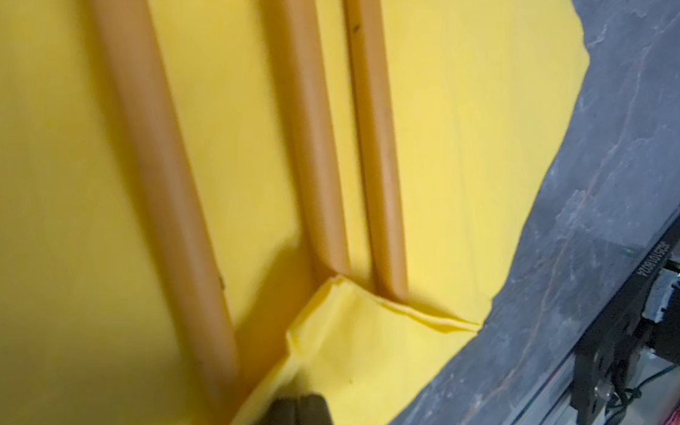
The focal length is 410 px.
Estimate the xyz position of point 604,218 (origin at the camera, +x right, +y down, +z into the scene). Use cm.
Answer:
(13.1, 0.2, 22.7)

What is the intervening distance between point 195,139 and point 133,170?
1.1 cm

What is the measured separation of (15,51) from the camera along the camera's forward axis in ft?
0.156

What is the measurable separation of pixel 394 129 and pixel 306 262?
1.41 inches

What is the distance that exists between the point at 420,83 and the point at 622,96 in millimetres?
144

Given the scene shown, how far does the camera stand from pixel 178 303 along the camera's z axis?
0.238ft

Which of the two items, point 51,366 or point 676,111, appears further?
point 676,111

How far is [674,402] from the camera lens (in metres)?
0.552

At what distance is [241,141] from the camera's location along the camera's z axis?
0.240 ft

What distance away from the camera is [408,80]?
9.8 centimetres

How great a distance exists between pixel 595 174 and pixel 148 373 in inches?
7.95

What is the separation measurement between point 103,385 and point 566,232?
0.192 m

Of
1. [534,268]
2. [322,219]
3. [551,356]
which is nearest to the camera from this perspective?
[322,219]

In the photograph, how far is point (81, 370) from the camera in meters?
0.065

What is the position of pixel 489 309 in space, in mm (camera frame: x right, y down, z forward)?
(52, 32, 160)

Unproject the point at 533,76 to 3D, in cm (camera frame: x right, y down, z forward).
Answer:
(6.0, -4.1, 13.8)

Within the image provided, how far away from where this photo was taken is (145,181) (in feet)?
0.204

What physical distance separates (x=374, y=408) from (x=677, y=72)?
24.6 centimetres

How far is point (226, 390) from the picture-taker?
3.27 inches

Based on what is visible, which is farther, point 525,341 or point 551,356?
point 551,356

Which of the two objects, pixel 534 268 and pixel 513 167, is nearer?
pixel 513 167

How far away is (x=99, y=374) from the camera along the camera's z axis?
2.64 inches

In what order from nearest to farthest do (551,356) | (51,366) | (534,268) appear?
(51,366) < (534,268) < (551,356)
